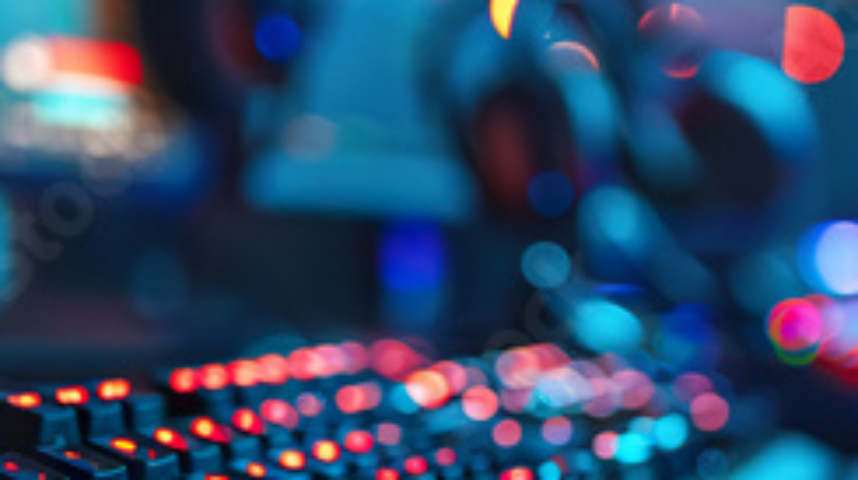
Who's farther from the camera here, the headphone ear cup located at (527, 103) or the point at (264, 1)?
The headphone ear cup located at (527, 103) is further.

Give an estimate of the distance between the headphone ear cup located at (527, 103) and the point at (57, 134). Answer in centimeters.
About 23.2 cm.

Give me the depth of the point at (159, 19). Answer in centimeters.
I'd say 44.4 cm.

So is the point at (57, 134) further from the camera than 20 cm, would you say? Yes or no?
Yes.

i need the depth for the point at (208, 92)
Answer in centimeters.
Maybe 44.7 cm.

Report the point-to-point distance between the point at (208, 92) and the point at (264, 1). Answer in centimeters.
Roughly 3.9 cm.

